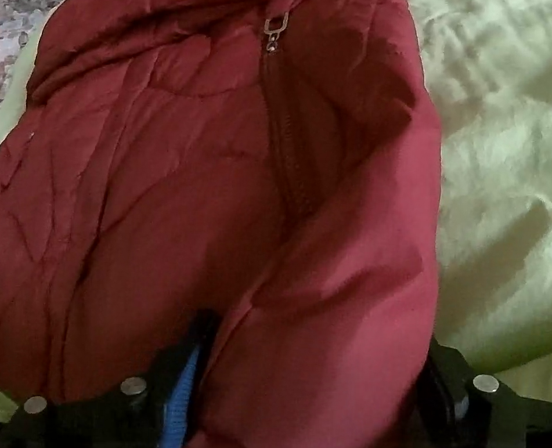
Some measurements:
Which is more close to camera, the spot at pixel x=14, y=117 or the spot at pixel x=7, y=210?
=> spot at pixel x=7, y=210
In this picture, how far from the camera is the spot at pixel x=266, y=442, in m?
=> 0.069
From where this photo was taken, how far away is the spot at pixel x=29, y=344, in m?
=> 0.186
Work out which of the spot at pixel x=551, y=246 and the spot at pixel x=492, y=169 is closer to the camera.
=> spot at pixel x=551, y=246
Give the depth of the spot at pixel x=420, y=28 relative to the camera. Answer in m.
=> 0.202
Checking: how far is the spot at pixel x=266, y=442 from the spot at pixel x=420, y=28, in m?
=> 0.246
